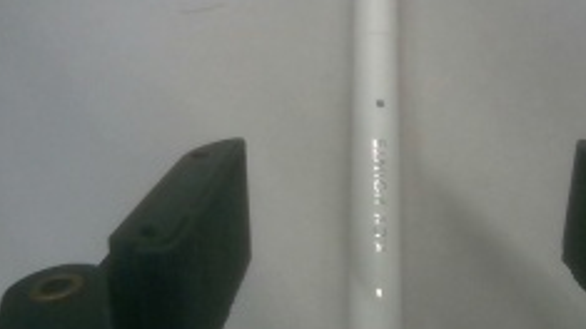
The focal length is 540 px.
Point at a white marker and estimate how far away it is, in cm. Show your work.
Location: (375, 302)
Edge pixels: (352, 194), (400, 194)
Size in the image = 400 - 352 = 48 px
Real size ≈ 1.2 cm
Distance from the camera = focal length * real size / size in the image = 540 * 1.2 / 48 = 13.5 cm
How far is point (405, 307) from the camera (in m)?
0.14
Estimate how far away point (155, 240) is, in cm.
6.7
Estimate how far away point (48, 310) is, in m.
0.06
